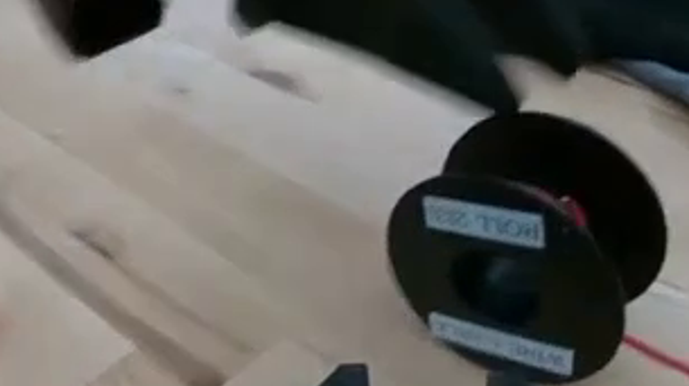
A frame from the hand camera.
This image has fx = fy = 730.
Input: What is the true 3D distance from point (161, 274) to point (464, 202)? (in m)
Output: 0.118m
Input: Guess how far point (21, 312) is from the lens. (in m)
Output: 0.238m
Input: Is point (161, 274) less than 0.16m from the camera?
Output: no
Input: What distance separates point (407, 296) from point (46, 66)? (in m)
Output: 0.240m
